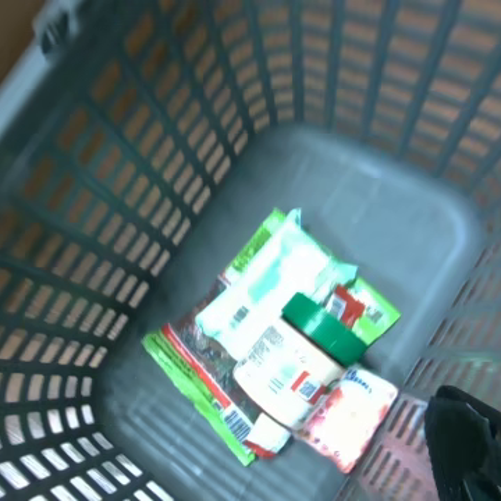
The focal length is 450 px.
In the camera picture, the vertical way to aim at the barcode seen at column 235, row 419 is down.
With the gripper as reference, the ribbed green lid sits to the right.
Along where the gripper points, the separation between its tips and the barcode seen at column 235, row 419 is 8.2 in.
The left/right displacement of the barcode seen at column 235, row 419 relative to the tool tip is 1.1 in right.
